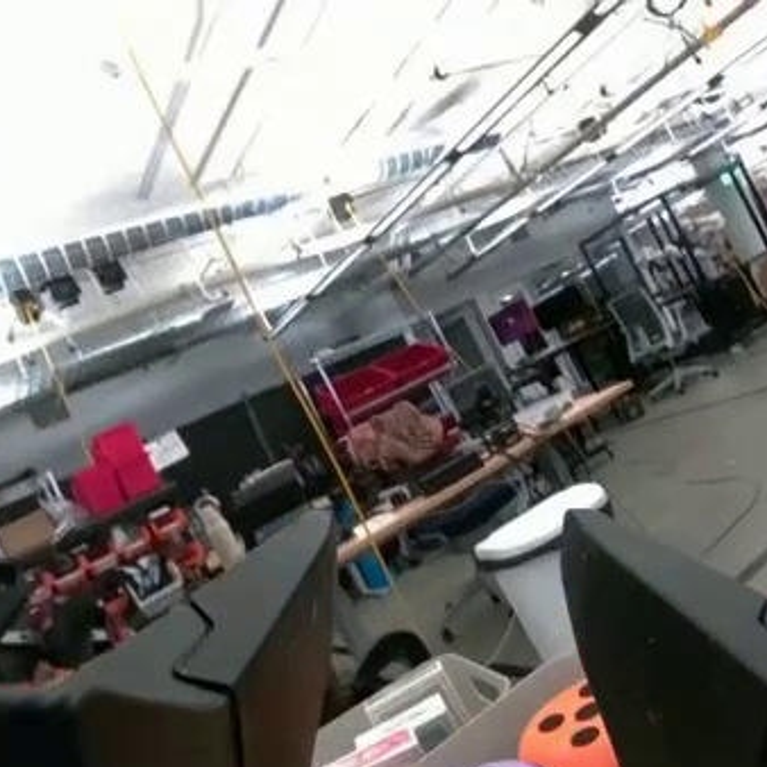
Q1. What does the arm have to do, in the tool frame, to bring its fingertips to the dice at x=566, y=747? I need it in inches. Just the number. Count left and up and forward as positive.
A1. [-3.4, -9.2, 7.6]

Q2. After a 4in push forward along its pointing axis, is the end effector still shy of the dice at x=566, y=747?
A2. Yes

